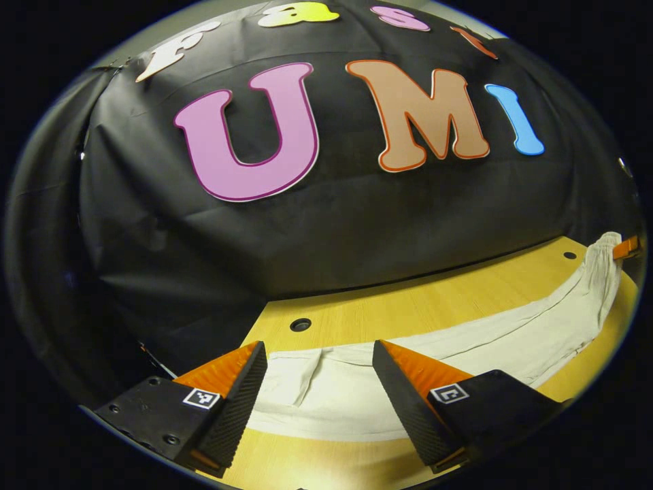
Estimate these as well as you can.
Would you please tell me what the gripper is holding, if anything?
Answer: Nothing; its jaws are open
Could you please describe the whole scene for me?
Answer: A wide-angle view shows a light wooden table with a long piece of pale fabric lying across it, and two black and orange gripper jaws in the foreground. Behind the table hangs a black backdrop decorated with large colourful letters.
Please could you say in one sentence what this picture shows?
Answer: It shows an open gripper over a wooden table with pale cloth on it, in front of a black backdrop with colourful lettering.
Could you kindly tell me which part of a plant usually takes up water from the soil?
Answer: The roots usually take up water from the soil.
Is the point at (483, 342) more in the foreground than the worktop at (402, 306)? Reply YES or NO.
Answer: YES.
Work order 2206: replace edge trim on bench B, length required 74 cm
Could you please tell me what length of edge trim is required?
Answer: 74 cm
